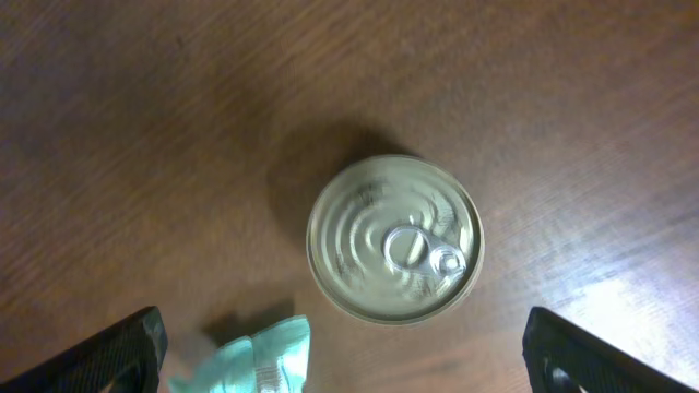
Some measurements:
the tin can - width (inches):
3
